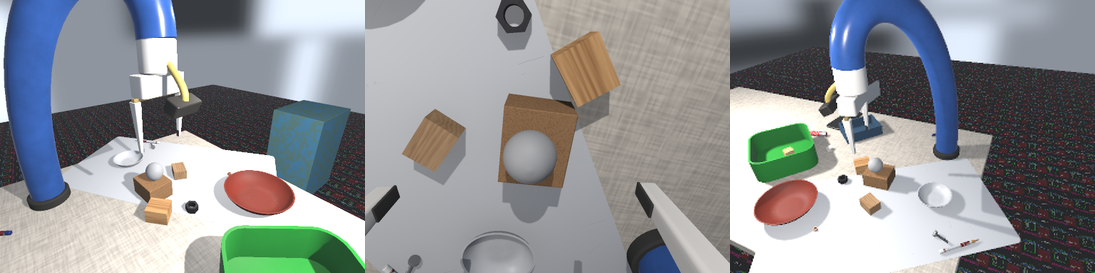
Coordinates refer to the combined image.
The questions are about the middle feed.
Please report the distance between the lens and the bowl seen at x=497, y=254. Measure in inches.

12.4 inches

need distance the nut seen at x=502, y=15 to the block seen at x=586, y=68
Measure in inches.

3.2 inches

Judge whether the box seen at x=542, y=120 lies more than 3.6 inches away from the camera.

yes

